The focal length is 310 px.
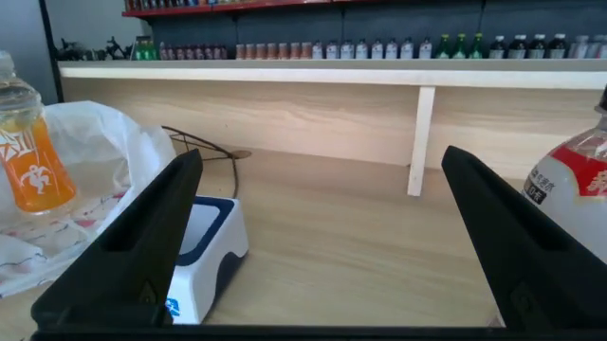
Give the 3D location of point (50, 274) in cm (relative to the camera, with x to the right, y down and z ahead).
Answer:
(-26.2, 11.0, 32.7)

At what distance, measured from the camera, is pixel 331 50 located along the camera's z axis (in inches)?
72.62

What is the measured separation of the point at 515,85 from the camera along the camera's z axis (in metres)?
0.353

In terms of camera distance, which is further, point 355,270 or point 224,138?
point 224,138

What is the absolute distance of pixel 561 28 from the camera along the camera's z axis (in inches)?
59.20

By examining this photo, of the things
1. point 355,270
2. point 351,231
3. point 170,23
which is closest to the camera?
point 355,270

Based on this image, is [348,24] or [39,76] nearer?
[39,76]

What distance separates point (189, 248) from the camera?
0.282 meters

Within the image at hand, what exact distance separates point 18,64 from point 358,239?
76.6cm

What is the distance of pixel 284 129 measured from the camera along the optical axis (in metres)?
0.627

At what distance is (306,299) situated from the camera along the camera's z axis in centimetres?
30.2

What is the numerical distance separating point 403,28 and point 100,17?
2530 mm

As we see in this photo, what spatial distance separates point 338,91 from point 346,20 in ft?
5.155

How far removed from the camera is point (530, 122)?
439mm

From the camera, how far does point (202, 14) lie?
2.008 metres

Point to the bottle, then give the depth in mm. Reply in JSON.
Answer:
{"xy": [574, 175], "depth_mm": 144}

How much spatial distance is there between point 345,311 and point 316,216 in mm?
160

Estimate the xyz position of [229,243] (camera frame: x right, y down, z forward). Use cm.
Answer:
(-7.2, 7.5, 31.5)
